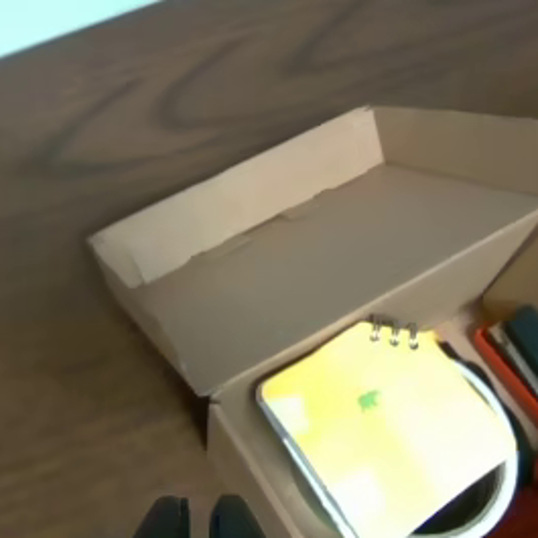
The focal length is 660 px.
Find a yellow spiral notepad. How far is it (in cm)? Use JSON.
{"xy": [396, 435], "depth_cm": 26.8}
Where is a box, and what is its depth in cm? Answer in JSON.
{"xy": [390, 218], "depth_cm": 34.7}
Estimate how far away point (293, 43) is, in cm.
48.9
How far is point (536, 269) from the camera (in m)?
0.330
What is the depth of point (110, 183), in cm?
43.4
